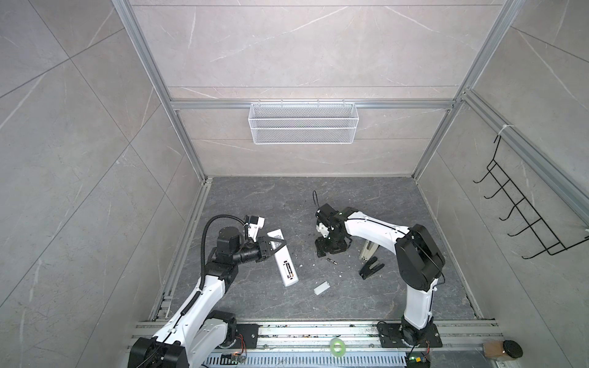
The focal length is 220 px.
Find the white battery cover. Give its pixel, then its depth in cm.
(320, 288), 84.9 cm
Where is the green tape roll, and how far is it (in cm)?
(337, 340), 74.5 cm
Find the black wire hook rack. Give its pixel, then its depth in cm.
(536, 225), 64.8 cm
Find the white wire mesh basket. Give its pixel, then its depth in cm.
(282, 117), 93.5 cm
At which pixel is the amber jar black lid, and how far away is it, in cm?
(500, 350), 66.7 cm
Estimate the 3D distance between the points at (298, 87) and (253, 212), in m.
0.59
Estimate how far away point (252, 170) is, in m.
1.24
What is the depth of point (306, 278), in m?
0.88
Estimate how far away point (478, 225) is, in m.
0.85
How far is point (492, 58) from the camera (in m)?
0.79
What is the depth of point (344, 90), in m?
0.90
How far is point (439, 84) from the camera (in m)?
0.89
